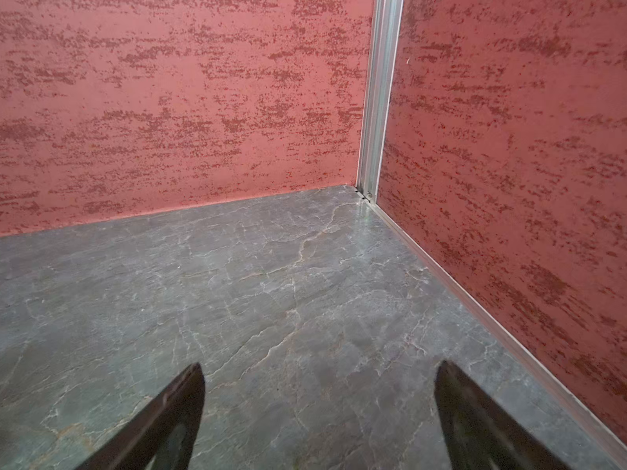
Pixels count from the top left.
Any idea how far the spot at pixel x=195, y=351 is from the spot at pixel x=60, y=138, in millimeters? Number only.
344
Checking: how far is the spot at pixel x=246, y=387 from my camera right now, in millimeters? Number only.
217
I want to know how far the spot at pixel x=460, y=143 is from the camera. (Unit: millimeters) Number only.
332
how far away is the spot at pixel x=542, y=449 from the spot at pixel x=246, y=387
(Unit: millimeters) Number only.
201
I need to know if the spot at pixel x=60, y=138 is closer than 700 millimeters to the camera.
yes
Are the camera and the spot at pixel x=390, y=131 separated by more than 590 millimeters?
no
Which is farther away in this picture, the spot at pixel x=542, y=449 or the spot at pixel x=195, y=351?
spot at pixel x=195, y=351
